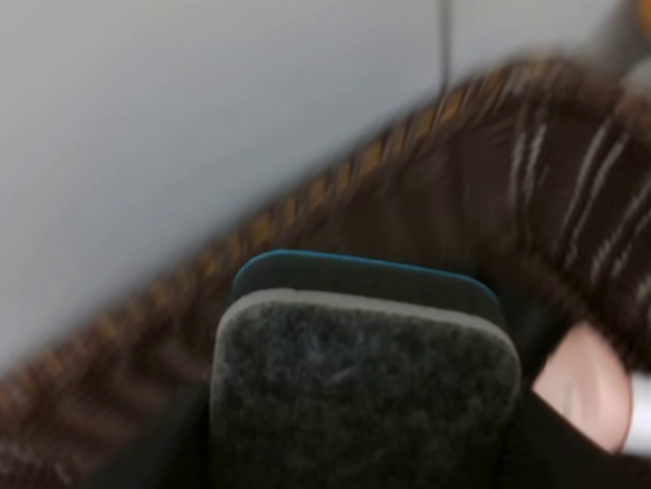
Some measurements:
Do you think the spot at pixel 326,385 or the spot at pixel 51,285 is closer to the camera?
the spot at pixel 326,385
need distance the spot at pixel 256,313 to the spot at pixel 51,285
22.6 centimeters
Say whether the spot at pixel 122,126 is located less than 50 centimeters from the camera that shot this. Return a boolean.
true
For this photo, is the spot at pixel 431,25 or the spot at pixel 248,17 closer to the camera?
the spot at pixel 248,17
